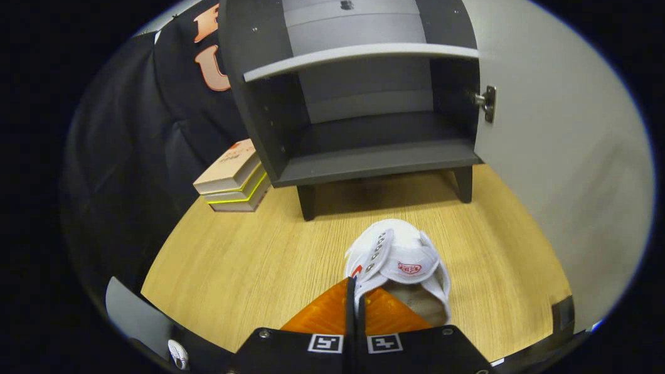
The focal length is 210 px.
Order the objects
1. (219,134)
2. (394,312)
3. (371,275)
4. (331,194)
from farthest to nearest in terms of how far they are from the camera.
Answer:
(219,134)
(331,194)
(371,275)
(394,312)

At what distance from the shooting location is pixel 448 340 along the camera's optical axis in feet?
0.160

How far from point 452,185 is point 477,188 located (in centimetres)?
6.0

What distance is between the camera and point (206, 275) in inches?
12.72

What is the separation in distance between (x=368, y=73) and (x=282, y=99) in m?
0.244

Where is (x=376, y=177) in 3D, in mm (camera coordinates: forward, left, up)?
(468, -100, 25)

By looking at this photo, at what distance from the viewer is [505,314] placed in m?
0.144

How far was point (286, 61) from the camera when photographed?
222 mm

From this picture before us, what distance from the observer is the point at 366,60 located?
42.7cm

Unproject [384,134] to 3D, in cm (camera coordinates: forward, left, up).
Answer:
(39.5, -10.2, 12.3)

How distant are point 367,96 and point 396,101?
0.254ft

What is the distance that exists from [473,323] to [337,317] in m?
0.221

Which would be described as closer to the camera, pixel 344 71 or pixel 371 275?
pixel 371 275

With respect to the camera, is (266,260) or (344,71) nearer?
(266,260)

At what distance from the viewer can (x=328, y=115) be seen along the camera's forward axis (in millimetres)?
542

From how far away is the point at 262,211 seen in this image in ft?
1.509

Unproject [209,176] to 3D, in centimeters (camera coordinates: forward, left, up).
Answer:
(45.9, 31.7, 3.4)

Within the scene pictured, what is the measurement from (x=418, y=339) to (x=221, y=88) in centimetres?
94.3

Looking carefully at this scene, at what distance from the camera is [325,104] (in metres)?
0.522

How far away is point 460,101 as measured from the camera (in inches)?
11.68

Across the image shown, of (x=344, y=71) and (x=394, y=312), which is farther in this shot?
(x=344, y=71)

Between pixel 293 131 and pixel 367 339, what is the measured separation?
420 mm

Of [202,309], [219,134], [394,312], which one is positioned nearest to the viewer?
[394,312]
